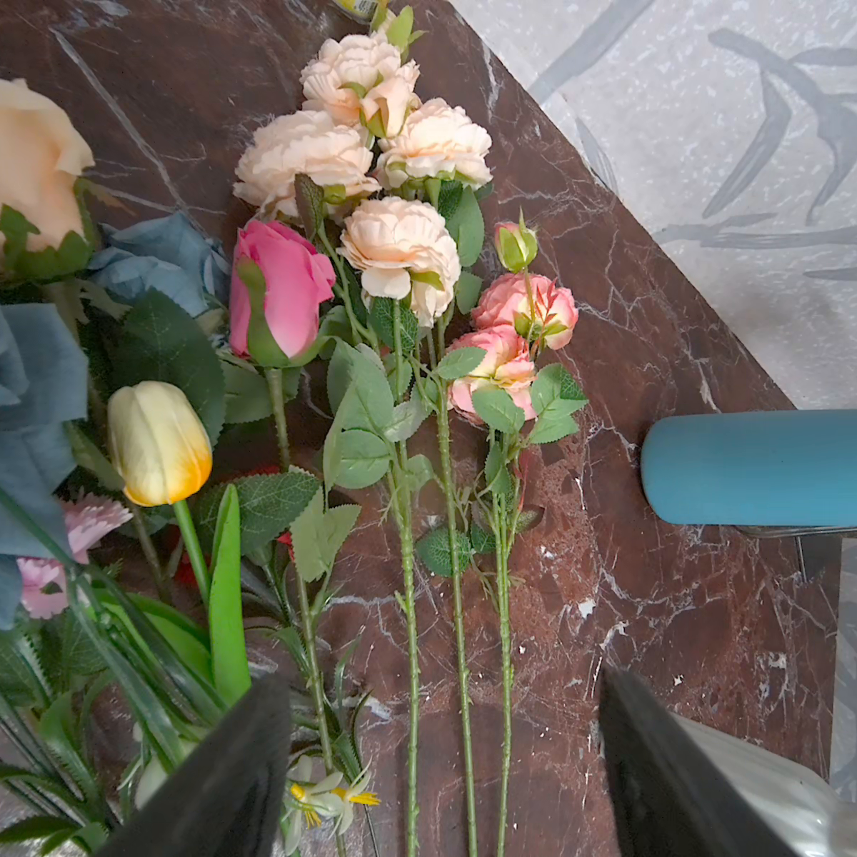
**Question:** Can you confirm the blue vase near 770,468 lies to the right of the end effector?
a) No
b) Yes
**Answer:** b

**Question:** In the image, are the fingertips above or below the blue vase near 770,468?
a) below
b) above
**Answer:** a

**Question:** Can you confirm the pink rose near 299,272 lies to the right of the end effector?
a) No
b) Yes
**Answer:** a

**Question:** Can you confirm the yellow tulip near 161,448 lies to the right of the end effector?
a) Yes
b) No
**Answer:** b

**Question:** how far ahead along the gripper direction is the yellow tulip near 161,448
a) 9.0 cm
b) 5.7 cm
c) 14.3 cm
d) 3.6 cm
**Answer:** a

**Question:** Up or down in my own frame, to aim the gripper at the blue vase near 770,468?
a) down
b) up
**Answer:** a

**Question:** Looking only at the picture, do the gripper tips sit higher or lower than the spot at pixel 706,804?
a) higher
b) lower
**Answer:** a

